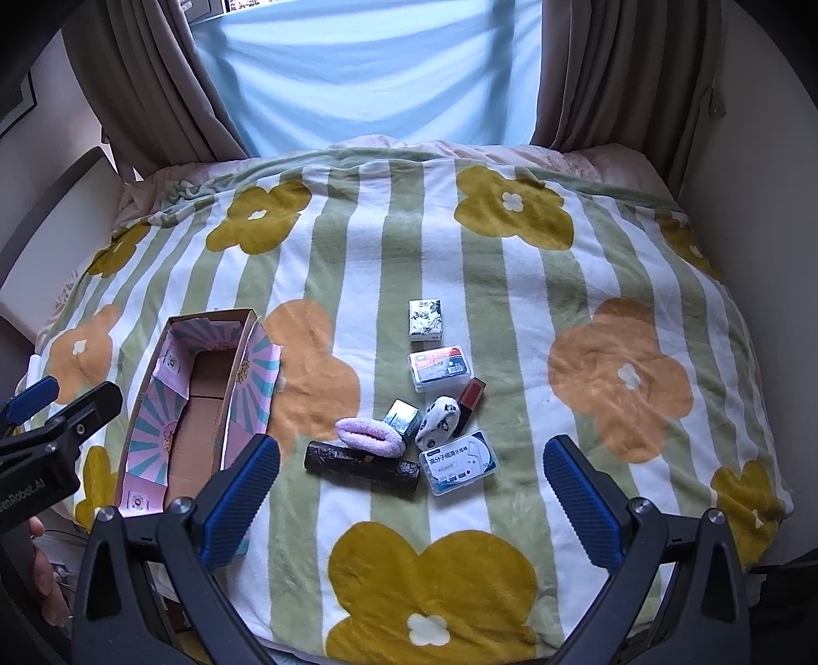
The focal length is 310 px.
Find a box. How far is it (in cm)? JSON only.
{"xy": [424, 312], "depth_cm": 46.9}
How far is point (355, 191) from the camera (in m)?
0.628
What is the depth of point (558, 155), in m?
0.675
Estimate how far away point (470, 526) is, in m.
0.320
